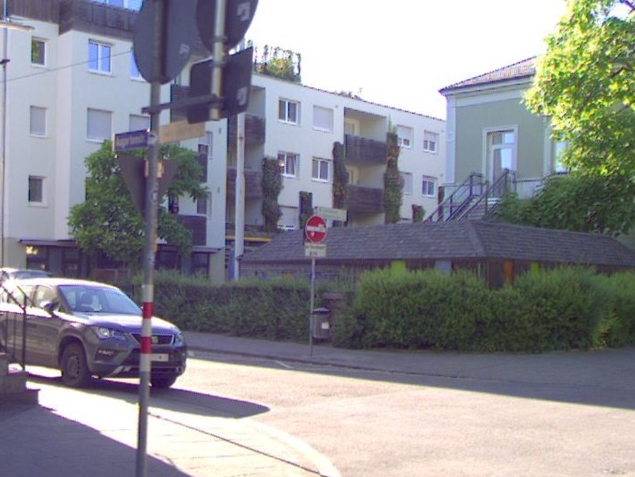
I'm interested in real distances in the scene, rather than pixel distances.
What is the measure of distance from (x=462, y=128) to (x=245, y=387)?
30219mm

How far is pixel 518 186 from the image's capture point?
1575 inches

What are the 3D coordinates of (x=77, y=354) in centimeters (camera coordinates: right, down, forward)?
(-343, 162, 1249)

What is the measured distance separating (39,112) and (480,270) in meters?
22.0

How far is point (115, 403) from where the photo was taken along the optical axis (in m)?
9.90

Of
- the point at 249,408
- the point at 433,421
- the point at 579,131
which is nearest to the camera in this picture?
the point at 433,421

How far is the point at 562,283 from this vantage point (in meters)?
21.1

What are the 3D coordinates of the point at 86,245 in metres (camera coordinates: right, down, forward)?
(-8.23, 0.21, 31.06)

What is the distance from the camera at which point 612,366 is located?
729 inches

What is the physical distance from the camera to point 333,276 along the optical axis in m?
22.9

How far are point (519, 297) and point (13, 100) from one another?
2281 centimetres

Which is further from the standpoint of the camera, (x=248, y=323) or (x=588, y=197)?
(x=588, y=197)

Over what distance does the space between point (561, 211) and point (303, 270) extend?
1060cm

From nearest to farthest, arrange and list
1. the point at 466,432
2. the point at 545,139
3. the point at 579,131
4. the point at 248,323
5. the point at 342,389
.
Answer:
the point at 466,432 → the point at 342,389 → the point at 248,323 → the point at 579,131 → the point at 545,139

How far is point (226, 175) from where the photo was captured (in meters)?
43.6

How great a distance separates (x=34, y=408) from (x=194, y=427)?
1672mm

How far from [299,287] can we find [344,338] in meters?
2.19

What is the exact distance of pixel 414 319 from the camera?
21.0m

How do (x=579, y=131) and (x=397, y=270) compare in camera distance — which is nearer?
(x=397, y=270)

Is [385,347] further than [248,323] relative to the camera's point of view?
No

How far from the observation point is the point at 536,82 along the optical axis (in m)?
32.6

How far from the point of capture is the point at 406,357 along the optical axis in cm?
1913

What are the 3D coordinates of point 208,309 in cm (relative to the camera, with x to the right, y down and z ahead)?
(-315, 197, 2575)
